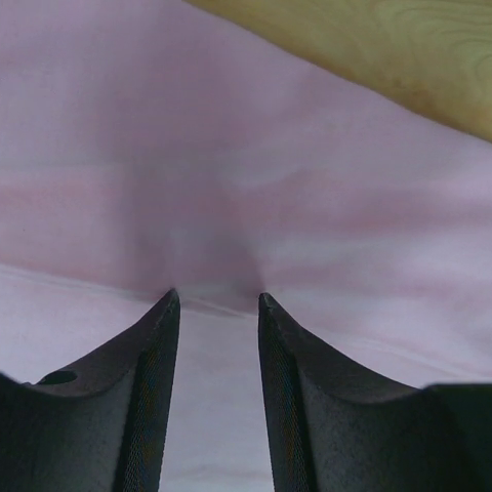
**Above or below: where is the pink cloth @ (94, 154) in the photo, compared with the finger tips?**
Above

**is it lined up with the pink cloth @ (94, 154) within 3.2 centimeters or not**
Nope

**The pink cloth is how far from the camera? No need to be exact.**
About 12 centimeters

